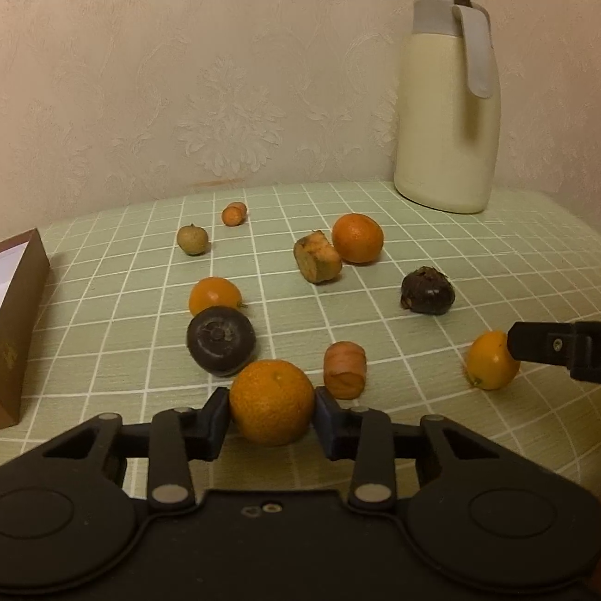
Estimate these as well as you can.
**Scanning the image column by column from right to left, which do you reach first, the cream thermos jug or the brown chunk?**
the cream thermos jug

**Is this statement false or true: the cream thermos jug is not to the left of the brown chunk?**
true

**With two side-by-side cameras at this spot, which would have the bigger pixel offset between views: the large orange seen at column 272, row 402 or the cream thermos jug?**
the large orange

